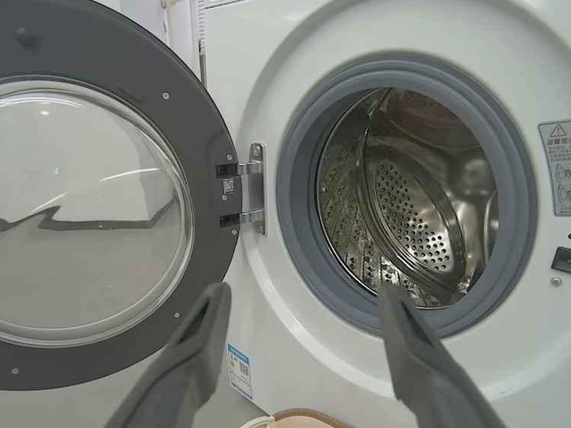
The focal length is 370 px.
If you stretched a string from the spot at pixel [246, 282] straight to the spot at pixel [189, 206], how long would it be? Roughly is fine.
about 19 cm
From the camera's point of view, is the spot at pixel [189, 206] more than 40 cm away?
yes
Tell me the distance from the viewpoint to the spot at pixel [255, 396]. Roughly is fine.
about 72 cm
